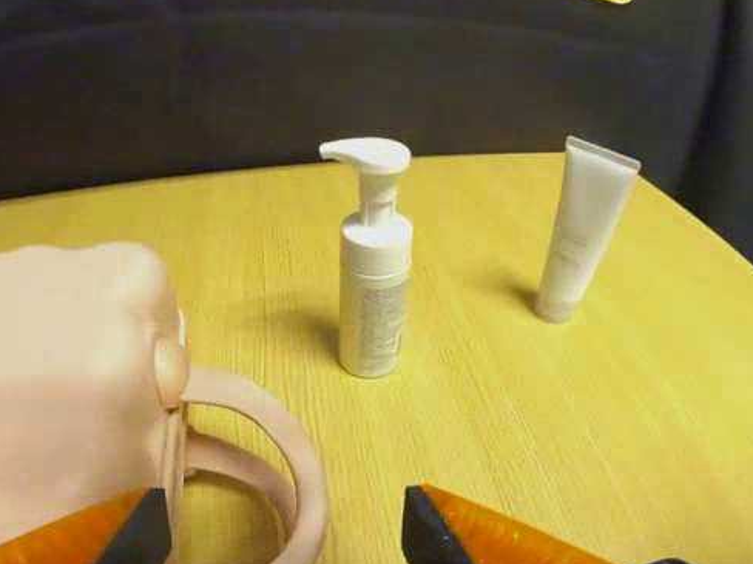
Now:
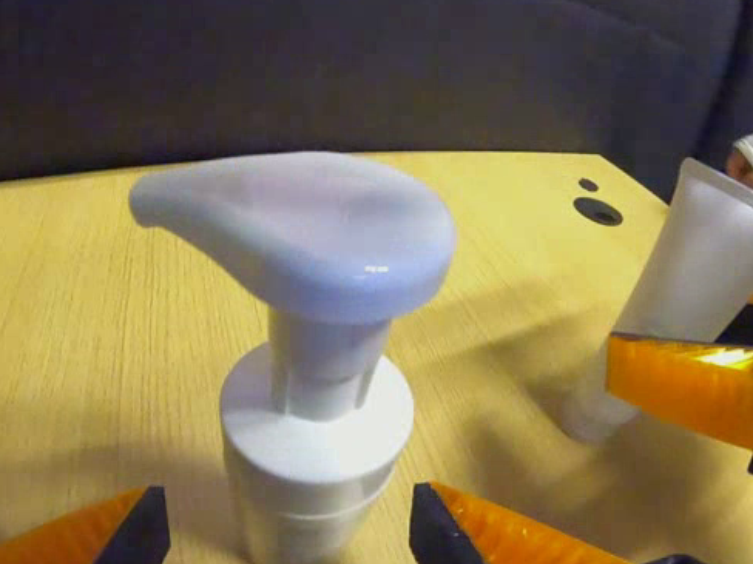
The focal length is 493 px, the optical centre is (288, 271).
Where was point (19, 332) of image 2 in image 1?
[191, 258]
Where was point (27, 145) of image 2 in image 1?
[184, 147]
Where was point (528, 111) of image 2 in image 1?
[532, 120]
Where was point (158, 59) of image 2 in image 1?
[275, 92]
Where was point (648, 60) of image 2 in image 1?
[628, 73]
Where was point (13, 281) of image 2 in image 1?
[181, 232]
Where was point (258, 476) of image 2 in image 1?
[359, 242]
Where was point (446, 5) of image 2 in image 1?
[460, 49]
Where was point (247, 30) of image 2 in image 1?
[331, 73]
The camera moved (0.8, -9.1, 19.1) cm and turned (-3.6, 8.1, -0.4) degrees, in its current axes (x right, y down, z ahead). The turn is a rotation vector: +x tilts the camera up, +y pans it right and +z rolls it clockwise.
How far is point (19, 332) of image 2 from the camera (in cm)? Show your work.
Match in image 1: (191, 258)
Lens distortion: too large to triangulate
Estimated depth ≈ 28.7 cm
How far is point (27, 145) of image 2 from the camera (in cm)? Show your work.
Match in image 1: (184, 147)
Lens distortion: too large to triangulate
Estimated depth ≈ 35.1 cm
